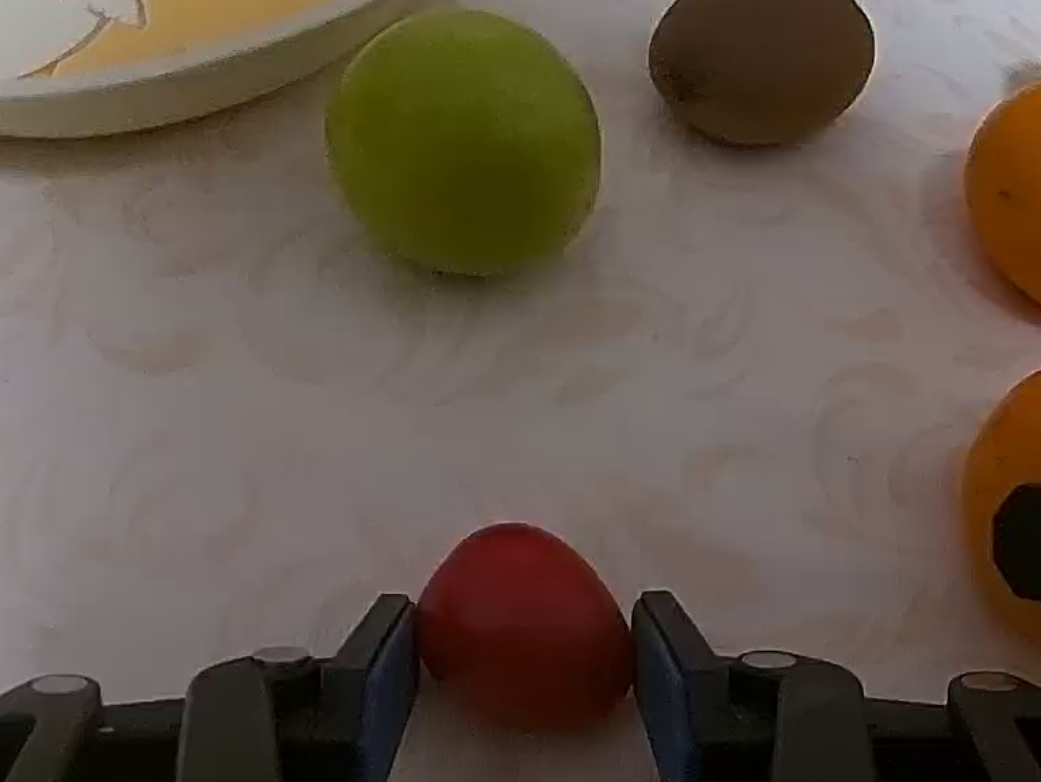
If a cursor that belongs on the kiwi at <763, 50> sat on the red cherry tomato at <523, 629> instead, which way would it be off, left or right? left
Under the rule 'ignore the red cherry tomato at <523, 629> unless it is the nearer of it and the kiwi at <763, 50> to the lens', is the red cherry tomato at <523, 629> ignored? no
In the camera image, which one lacks the other on its left side: the kiwi at <763, 50> or the red cherry tomato at <523, 629>? the red cherry tomato
If you index the photo as a matrix with rows counted from the top, does the kiwi at <763, 50> sit in a later row than the red cherry tomato at <523, 629>? no
If this photo were flipped upside down, would the red cherry tomato at <523, 629> appear above the kiwi at <763, 50>? yes
Assuming the red cherry tomato at <523, 629> and the kiwi at <763, 50> were identical in real size, which would cover fewer pixels, the kiwi at <763, 50> or the red cherry tomato at <523, 629>? the kiwi
